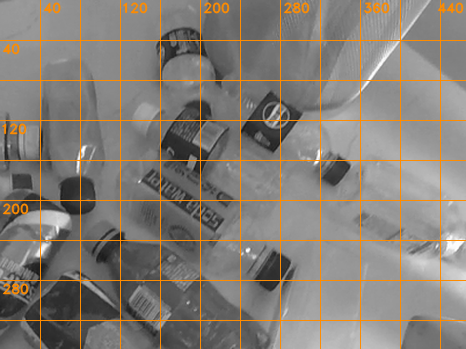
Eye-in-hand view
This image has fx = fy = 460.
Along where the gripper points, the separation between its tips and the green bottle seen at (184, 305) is one hundred eighty-one millimetres.
